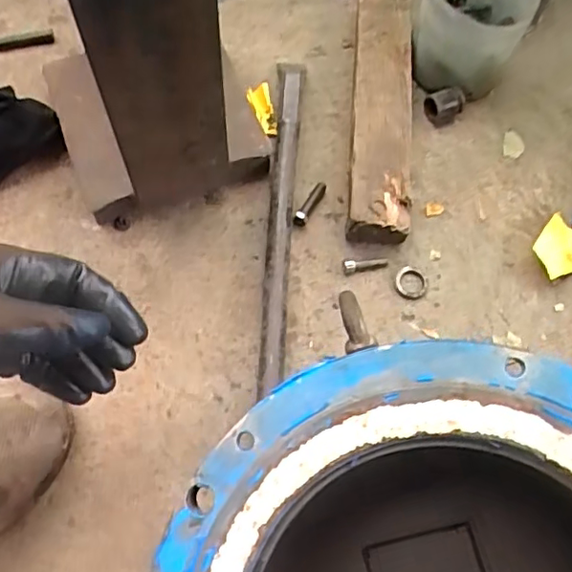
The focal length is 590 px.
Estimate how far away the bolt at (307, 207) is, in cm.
64.8
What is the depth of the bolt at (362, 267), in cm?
62.4
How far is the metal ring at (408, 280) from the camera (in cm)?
61.9
